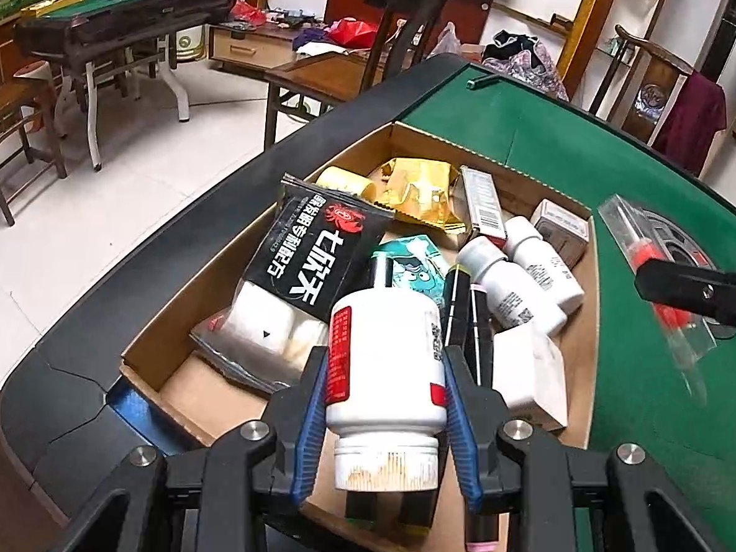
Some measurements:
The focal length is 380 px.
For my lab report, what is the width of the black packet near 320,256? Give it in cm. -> 5
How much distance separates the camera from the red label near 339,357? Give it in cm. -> 10
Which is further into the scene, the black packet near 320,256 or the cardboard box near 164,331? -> black packet
